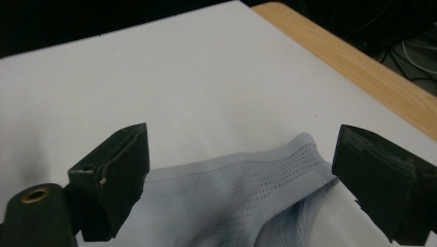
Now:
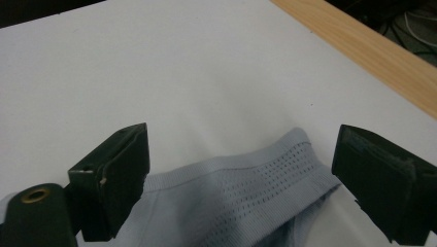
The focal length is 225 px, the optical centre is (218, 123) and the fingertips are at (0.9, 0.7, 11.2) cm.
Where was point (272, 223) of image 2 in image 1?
[286, 202]
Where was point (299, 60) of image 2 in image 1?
[304, 79]
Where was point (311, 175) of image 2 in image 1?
[317, 168]
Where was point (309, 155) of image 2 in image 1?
[315, 154]
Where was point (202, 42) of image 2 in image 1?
[220, 62]
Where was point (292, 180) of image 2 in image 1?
[301, 171]
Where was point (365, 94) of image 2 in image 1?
[362, 109]
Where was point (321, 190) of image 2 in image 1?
[325, 180]
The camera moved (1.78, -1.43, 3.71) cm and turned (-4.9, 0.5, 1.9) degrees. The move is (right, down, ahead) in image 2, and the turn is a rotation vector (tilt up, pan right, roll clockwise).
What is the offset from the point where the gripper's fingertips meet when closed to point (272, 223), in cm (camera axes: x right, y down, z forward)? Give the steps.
In image 1: (286, 202)
Lens distortion: small
Without the rotation = (286, 202) rotated by (4.9, -0.5, -1.9) degrees = (284, 179)
Parallax in y = 179 - 223 = -44 px
Pixels from centre = 179 - 123 = 56 px
Depth = (focal length * move down - pixels from centre * move ahead) / parallax = (225 * (-1.43) - 56 * 3.71) / (-44) = (-321.75 - 207.76) / (-44) = -529.51 / (-44) = 12.0 cm
Right of the camera = (x - centre x) * depth / focal length = (272 - 218) * 12.0 / 225 = 2.9 cm
Down from the camera = (y - centre y) * depth / focal length = (223 - 123) * 12.0 / 225 = 5.3 cm
Offset = (right, down, depth) - fingertips = (2.9, 5.3, 12.0) - (0.9, 0.7, 11.2) = (2.0, 4.6, 0.8) cm
Would closing now pinch that exact spot? no
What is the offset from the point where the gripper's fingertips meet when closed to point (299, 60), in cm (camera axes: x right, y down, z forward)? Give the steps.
In image 1: (304, 79)
Lens distortion: small
Without the rotation = (304, 79) rotated by (4.9, -0.5, -1.9) degrees = (302, 56)
Parallax in y = 56 - 60 = -4 px, too small to triangulate
Estimated depth ≈ 23.9 cm
Right of the camera = (x - centre x) * depth / focal length = (299 - 218) * 23.9 / 225 = 8.6 cm
Down from the camera = (y - centre y) * depth / focal length = (60 - 123) * 23.9 / 225 = -6.7 cm
Offset = (right, down, depth) - fingertips = (8.6, -6.7, 23.9) - (0.9, 0.7, 11.2) = (7.7, -7.4, 12.7) cm
Would closing now pinch that exact spot? no
